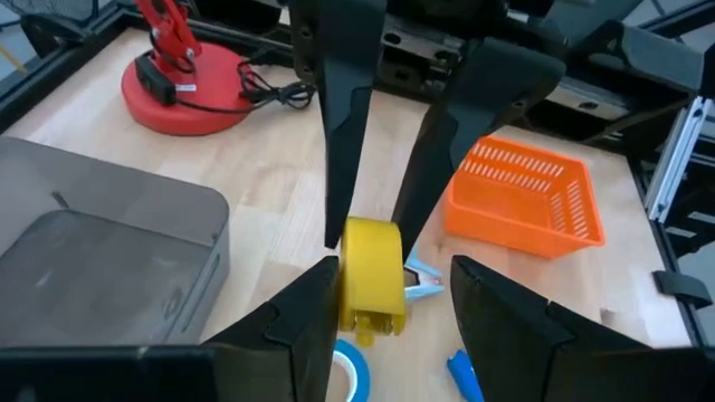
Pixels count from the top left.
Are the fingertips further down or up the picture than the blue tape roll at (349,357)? Up
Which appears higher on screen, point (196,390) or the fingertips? The fingertips
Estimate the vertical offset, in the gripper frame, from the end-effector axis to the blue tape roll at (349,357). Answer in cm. Down: 14.4 cm
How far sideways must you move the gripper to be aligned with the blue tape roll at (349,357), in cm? Left: 1.9 cm
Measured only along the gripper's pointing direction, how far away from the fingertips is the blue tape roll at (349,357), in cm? 11.7 cm
